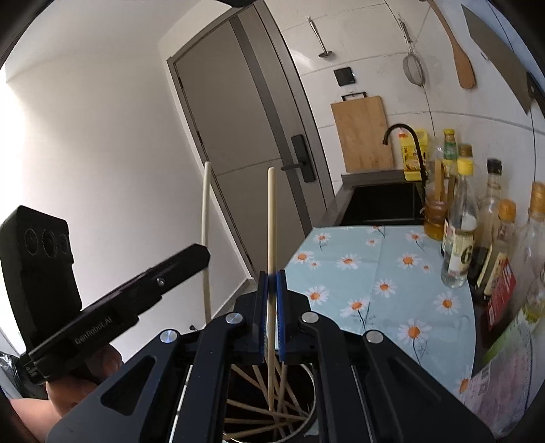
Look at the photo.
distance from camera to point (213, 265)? 1.67 meters
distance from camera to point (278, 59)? 0.87 meters
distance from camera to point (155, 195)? 1.27 meters
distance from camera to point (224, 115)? 1.23 meters
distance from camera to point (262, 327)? 0.08 meters
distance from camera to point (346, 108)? 0.84 meters
